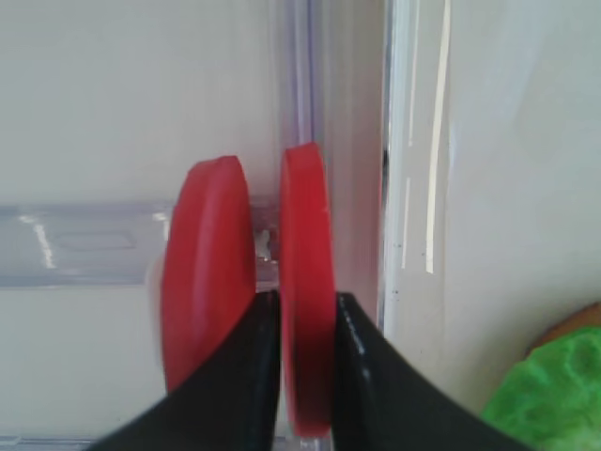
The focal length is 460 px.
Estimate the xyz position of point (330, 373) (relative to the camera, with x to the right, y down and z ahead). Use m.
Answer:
(0.006, 0.035, 0.096)

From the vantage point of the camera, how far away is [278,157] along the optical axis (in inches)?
6.68

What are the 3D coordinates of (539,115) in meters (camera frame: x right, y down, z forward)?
(0.082, -0.031, 0.160)

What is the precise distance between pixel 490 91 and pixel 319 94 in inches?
2.30

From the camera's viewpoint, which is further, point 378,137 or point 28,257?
point 28,257

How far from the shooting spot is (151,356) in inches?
7.87

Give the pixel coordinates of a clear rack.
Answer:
[85, 244]

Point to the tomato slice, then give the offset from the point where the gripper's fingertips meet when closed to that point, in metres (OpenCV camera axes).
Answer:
[305,216], offset (0.000, -0.025, -0.021)

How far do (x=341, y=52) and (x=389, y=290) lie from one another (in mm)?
93

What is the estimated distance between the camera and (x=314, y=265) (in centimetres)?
9.6

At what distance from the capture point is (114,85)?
0.164m

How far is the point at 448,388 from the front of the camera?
0.651 ft

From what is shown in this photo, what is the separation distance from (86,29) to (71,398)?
158mm

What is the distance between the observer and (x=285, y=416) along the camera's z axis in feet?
0.693

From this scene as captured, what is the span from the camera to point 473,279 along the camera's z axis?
18.2cm

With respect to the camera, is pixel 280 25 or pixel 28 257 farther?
pixel 28 257

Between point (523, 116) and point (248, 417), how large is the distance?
0.141 meters

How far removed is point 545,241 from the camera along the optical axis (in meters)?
0.175
